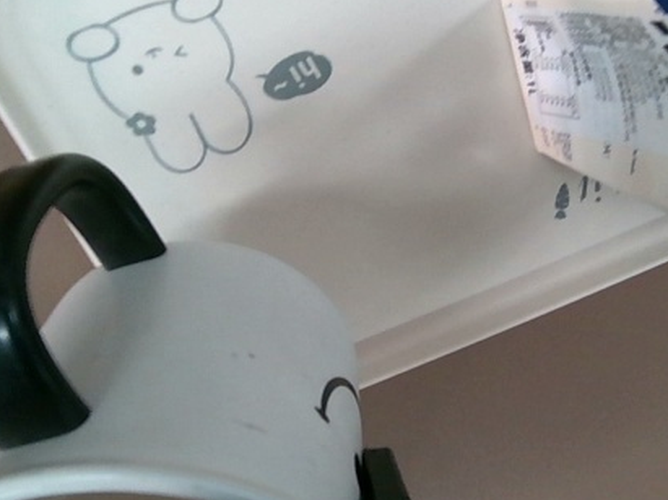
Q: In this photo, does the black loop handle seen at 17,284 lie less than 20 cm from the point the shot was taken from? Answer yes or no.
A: Yes.
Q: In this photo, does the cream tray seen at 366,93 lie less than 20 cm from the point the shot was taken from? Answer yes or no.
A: No.
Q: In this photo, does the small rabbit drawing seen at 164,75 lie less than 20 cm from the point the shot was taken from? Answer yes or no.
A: No.
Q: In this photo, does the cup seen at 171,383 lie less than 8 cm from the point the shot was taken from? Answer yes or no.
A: No.
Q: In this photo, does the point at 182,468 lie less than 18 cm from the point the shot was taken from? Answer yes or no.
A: Yes.
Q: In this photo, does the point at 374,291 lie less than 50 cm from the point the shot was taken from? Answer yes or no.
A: Yes.
